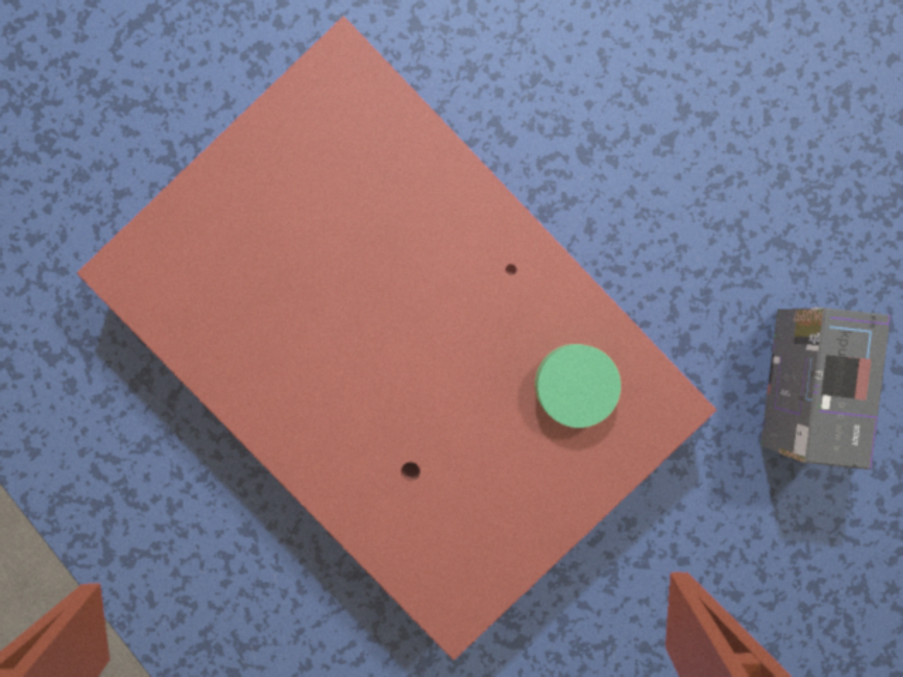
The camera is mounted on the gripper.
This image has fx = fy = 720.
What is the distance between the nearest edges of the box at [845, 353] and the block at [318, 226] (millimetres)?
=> 35 millimetres.
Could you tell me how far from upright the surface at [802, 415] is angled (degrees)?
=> 0°.
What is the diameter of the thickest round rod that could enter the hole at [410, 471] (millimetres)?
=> 8 millimetres.
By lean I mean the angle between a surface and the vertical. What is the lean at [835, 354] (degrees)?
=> 90°.
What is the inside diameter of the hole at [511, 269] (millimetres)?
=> 5 millimetres.
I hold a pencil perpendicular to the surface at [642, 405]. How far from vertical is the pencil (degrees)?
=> 0°.
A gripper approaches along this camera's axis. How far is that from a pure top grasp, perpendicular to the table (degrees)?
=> 2°.
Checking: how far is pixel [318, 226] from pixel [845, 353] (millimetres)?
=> 214 millimetres.
